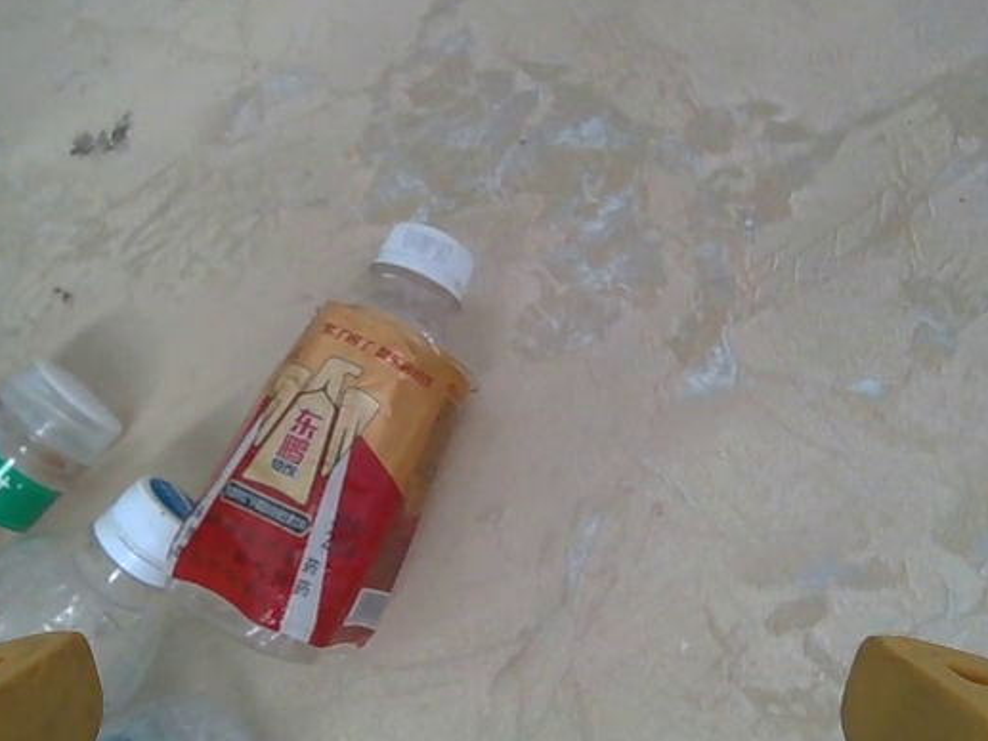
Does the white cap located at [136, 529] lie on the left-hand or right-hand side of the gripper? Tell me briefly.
Left, that's it.
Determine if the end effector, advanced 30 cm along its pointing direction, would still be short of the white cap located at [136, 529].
no
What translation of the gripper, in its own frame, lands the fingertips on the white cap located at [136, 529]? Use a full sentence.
It's 10.1 cm to the left, 6.3 cm down and 11.3 cm forward.
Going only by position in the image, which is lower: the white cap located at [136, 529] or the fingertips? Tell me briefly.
The fingertips are lower in the image.
